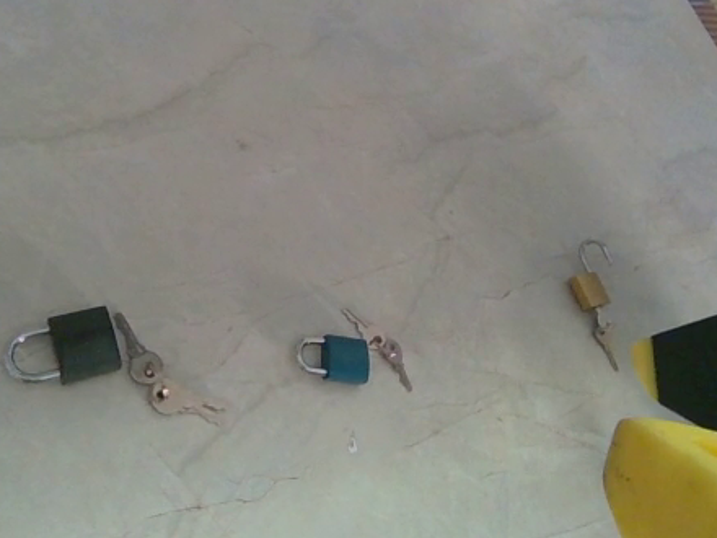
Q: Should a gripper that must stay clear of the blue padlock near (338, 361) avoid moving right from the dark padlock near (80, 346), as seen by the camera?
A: yes
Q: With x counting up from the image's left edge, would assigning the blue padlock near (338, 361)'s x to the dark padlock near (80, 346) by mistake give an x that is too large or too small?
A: too large
